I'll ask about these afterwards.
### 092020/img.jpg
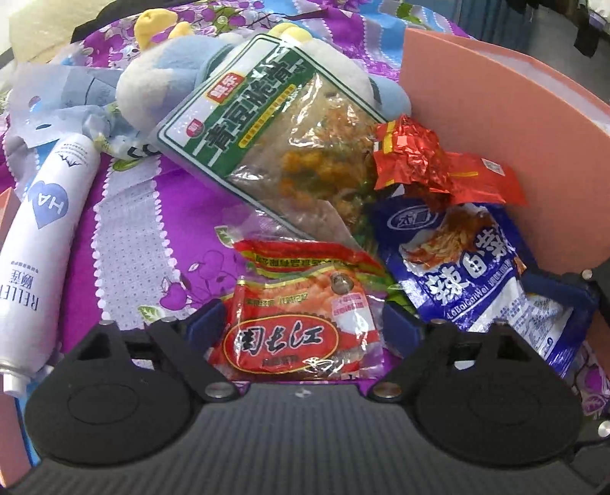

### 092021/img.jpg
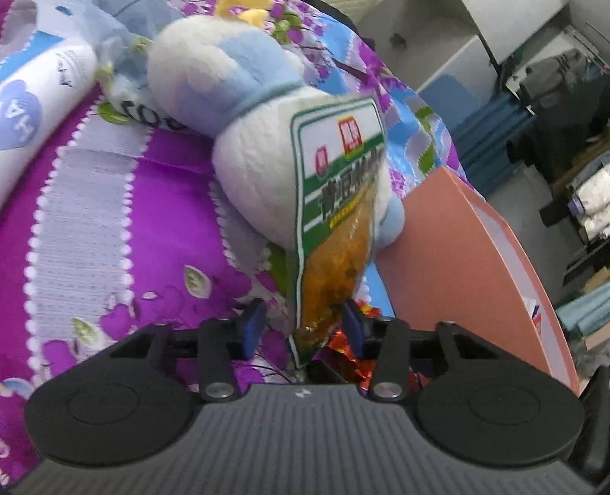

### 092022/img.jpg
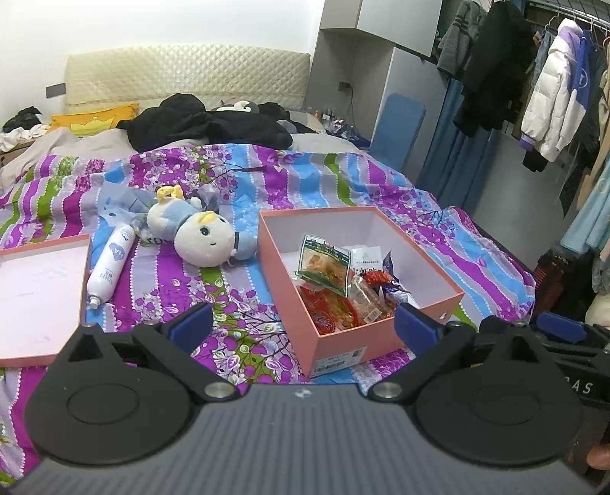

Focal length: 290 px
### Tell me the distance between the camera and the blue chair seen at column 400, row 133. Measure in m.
1.840 m

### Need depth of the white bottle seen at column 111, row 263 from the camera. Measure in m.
0.487 m

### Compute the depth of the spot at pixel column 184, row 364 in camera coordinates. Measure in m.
0.068 m

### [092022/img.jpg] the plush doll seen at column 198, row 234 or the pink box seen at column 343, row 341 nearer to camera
The pink box

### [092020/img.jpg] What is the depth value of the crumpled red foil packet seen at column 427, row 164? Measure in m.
0.144 m

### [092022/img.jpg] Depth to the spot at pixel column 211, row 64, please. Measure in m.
1.655 m

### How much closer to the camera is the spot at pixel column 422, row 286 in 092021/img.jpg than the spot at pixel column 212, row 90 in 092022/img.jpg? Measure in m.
1.518 m

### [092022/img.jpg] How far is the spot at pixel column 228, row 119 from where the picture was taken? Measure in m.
1.163 m

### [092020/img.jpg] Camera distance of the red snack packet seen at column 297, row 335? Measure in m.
0.131 m

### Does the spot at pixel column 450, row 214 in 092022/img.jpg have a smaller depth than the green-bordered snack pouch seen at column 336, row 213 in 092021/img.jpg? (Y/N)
N

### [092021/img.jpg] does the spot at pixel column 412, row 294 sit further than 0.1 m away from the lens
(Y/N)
Y

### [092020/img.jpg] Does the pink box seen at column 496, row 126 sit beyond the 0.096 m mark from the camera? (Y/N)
Y

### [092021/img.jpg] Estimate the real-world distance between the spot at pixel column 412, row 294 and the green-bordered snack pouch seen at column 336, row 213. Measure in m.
0.171 m

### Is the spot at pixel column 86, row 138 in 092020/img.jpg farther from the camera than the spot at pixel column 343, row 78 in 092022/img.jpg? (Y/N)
N

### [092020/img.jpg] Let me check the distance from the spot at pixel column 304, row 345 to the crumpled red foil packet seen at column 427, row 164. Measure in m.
0.115 m

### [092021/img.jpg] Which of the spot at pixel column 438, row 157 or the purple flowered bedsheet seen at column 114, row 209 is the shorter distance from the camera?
The purple flowered bedsheet seen at column 114, row 209

